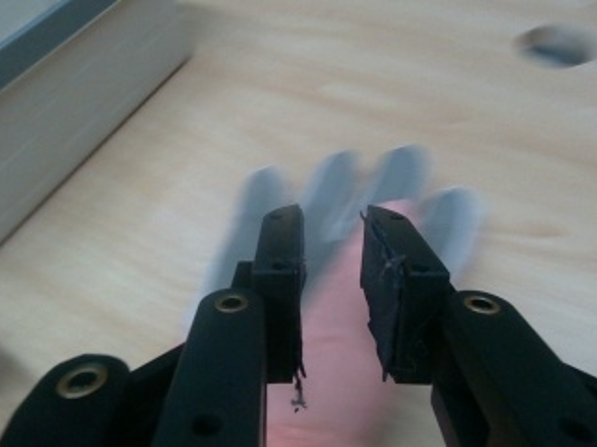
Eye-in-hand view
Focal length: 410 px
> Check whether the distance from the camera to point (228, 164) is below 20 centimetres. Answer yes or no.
no
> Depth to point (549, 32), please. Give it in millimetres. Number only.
305
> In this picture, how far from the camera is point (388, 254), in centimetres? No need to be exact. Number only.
9
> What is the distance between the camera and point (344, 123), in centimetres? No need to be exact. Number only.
27
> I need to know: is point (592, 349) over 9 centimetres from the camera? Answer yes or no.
yes
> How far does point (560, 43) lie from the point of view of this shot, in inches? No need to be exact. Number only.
12
